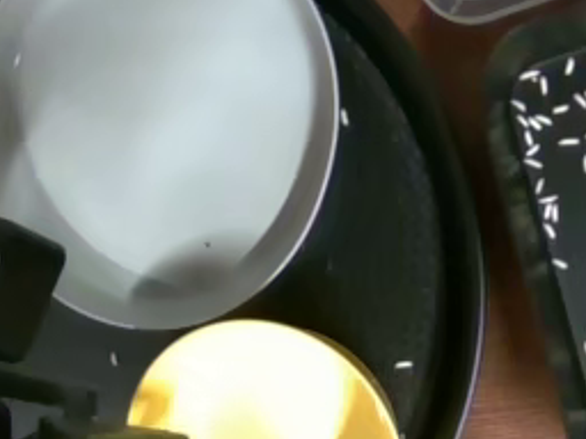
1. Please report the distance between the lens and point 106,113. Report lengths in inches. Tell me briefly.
Along the camera's viewing axis, point 106,113 is 14.0 inches out.
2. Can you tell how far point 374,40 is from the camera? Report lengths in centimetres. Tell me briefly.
From the lens, point 374,40 is about 30.2 centimetres away.
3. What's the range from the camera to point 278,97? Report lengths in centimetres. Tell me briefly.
In this image, the depth of point 278,97 is roughly 32.7 centimetres.
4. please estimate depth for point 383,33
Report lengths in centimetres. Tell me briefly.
The range from the camera to point 383,33 is 29.7 centimetres.
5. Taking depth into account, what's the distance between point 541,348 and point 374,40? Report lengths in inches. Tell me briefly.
The straight-line distance between point 541,348 and point 374,40 is 5.6 inches.
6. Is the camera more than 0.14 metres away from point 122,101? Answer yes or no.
Yes
